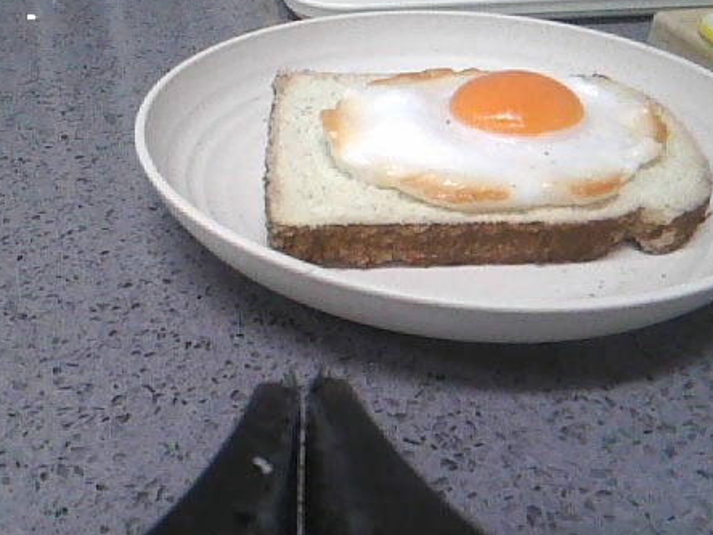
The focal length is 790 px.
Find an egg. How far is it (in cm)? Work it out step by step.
Pixel: (469, 140)
Edges: (328, 140), (662, 140)
Size in the image = 662 - 328 = 334 px
Actual size: about 10.4 cm
Depth = focal length * actual size / size in the image = 790 * 10.4 / 334 = 24.6 cm
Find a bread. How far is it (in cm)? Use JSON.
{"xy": [326, 219], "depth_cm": 21.8}
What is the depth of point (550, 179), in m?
0.226
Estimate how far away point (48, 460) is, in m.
0.168
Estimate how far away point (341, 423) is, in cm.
9.9
